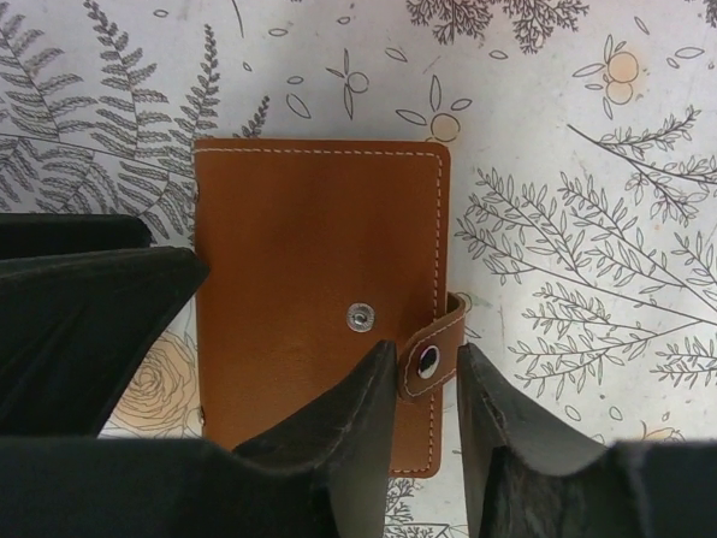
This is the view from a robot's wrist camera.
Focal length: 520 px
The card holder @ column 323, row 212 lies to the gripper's left.
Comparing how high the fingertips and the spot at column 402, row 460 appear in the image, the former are higher.
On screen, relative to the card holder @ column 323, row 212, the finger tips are lower.
